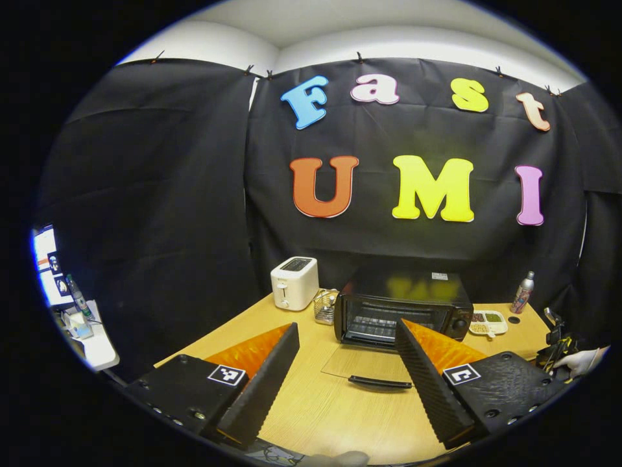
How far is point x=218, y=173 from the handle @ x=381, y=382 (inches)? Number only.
37.9
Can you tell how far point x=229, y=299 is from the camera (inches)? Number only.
35.2
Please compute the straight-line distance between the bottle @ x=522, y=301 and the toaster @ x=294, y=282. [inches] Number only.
31.4
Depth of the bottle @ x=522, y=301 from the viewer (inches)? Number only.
14.9
